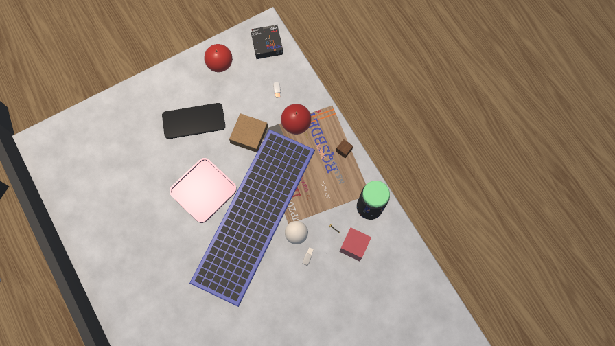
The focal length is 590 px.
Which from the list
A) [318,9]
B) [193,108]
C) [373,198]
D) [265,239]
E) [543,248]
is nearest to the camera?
[373,198]

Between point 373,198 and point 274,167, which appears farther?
point 274,167

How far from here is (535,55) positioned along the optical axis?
2590 mm

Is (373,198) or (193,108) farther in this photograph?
(193,108)

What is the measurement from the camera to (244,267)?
1.43 m

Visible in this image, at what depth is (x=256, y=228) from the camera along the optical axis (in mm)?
1453

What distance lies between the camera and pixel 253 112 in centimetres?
156.1

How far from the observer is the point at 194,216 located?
1466 millimetres

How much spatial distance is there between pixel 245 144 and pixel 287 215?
0.685ft

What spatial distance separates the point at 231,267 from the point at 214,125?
37.1 cm

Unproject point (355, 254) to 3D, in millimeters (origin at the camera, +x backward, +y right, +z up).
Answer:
(-1401, 114, -192)

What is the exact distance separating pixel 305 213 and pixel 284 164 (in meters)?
0.13

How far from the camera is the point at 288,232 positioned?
1419mm

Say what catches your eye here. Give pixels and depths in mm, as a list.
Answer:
- jar (373, 200): 1357 mm
- ball (296, 232): 1413 mm
- box (266, 42): 1591 mm
- keyboard (252, 218): 1460 mm

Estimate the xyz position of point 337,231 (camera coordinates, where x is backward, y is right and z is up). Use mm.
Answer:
(-1467, 74, -143)

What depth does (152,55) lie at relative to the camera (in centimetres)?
255.6

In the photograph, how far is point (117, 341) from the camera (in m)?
1.39

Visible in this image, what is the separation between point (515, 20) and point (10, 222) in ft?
7.49
